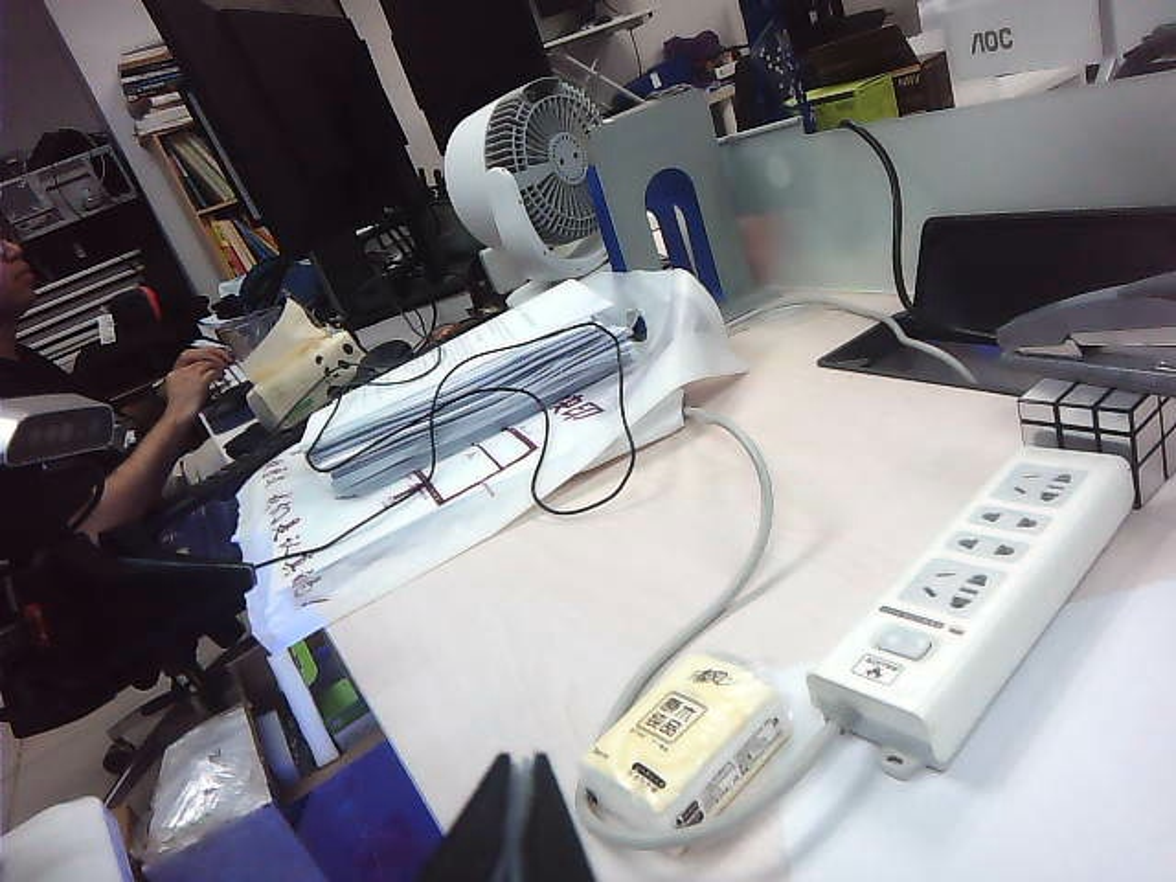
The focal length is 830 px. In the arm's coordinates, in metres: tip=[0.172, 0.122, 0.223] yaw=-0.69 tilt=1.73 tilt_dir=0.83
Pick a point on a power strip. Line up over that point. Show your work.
Power strip: at (978, 603)
Where the gripper would land: below the picture
Gap right in the picture: about 0.116 m
Gap up in the picture: about 0.227 m
Picture right, in the arm's axes = (cos(yaw), sin(yaw)) = (cos(-0.69), sin(-0.69)) = (0.771, -0.637)
Picture up, in the arm's axes = (-sin(yaw), cos(yaw)) = (0.637, 0.771)
Move = gap right * picture right + gap up * picture up = 0.116 * (0.771, -0.637) + 0.227 * (0.637, 0.771) = (0.234, 0.101) m
Goal = tip + move = (0.172, 0.122) + (0.234, 0.101) = (0.406, 0.223) m
Length of the move = sqrt(0.234^2 + 0.101^2) = 0.255 m
Lined up already (within 0.02 m)? 0.255 >= 0.02, so no
